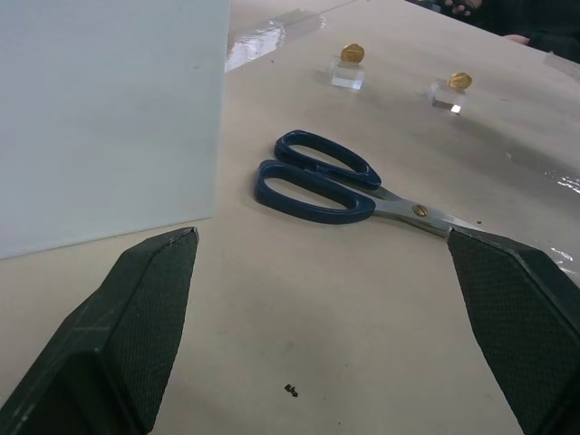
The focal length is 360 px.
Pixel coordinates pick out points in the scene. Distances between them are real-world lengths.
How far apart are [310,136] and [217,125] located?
0.105 metres

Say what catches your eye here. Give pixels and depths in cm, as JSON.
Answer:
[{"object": "gold coins", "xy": [352, 53], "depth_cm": 34.3}]

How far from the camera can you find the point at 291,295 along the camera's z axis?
0.537ft

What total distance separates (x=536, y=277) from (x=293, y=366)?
0.098 m

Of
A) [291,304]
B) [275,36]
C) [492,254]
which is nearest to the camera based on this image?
[492,254]

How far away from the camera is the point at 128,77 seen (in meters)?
0.130

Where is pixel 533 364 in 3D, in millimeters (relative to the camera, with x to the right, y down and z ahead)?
(45, 27, 66)

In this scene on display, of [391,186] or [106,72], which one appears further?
[391,186]

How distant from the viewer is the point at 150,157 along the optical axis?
15.7cm

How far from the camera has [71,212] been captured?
0.504 feet

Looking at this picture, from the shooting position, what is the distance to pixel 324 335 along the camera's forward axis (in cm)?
15.3

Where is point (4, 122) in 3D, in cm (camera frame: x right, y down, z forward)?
(-9.8, -3.3, 12.2)

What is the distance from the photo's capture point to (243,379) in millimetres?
132

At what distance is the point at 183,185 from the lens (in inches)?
6.93

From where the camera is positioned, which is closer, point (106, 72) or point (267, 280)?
point (106, 72)

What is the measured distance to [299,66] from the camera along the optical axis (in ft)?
1.164

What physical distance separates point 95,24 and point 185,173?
72 mm

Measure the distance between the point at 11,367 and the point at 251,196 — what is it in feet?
0.428
